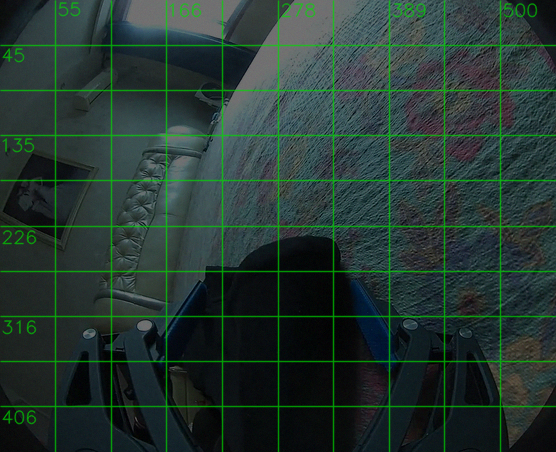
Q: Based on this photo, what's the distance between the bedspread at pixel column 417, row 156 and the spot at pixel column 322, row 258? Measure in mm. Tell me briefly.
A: 79 mm or so.
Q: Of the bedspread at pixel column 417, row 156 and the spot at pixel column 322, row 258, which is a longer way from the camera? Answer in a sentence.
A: The spot at pixel column 322, row 258 is farther.
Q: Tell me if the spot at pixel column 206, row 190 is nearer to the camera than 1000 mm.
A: Yes
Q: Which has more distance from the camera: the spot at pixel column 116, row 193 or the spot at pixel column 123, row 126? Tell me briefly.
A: Farther: the spot at pixel column 123, row 126
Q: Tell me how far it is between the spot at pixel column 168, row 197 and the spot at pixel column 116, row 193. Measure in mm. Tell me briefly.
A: Looks like 605 mm.
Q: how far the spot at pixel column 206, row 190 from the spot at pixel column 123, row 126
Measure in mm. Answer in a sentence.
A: That's roughly 1907 mm.
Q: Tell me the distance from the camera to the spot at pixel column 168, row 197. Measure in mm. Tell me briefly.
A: Somewhere near 1436 mm.
